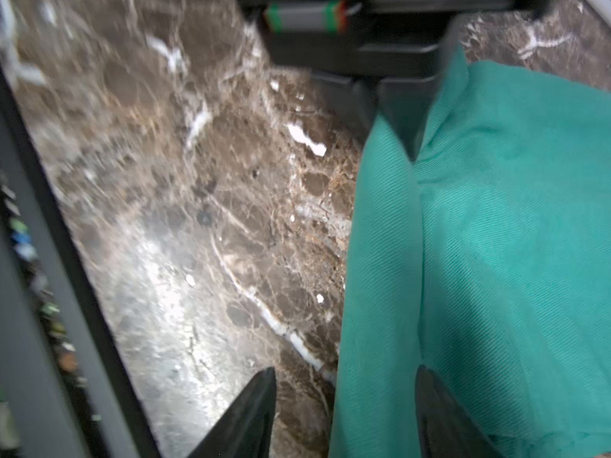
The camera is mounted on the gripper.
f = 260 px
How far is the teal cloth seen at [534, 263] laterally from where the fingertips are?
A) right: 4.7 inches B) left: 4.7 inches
A
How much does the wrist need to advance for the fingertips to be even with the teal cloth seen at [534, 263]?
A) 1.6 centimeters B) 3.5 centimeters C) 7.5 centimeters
C
